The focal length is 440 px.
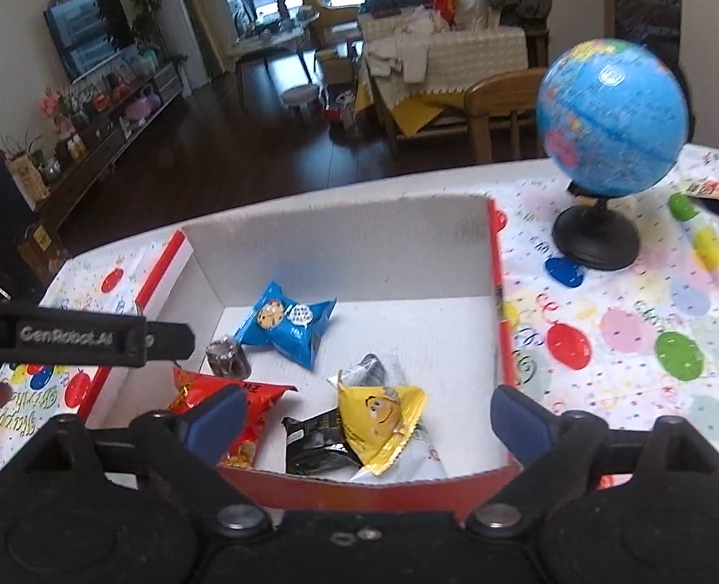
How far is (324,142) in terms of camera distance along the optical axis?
2.374 metres

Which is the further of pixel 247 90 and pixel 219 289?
pixel 247 90

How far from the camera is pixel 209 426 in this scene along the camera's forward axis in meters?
0.102

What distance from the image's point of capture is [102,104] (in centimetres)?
276.8

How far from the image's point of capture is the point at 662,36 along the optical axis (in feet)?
7.018

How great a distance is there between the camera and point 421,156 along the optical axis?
79.88 inches

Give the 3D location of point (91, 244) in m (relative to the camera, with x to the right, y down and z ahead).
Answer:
(-1.560, -0.274, 2.194)

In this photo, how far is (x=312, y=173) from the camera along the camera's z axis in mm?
2160

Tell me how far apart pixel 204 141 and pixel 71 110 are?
1114 millimetres

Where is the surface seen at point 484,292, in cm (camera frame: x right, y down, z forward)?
(11.1, 0.0, 37.9)

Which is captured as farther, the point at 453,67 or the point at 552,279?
the point at 453,67

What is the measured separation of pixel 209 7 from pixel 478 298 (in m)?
4.840

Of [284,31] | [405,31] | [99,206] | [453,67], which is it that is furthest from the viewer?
[284,31]

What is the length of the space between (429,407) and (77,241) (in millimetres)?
2658

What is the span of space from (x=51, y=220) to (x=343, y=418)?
2.623m

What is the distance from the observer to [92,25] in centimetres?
271.0

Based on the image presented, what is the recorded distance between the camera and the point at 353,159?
2174 mm

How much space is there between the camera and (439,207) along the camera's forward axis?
32.8 centimetres

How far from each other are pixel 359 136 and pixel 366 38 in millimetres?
572

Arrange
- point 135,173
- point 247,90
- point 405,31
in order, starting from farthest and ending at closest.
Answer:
1. point 247,90
2. point 135,173
3. point 405,31

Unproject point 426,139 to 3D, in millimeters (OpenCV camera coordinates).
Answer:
(325, -751, 2053)

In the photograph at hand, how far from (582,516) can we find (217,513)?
53 millimetres

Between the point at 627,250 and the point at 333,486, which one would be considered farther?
the point at 627,250
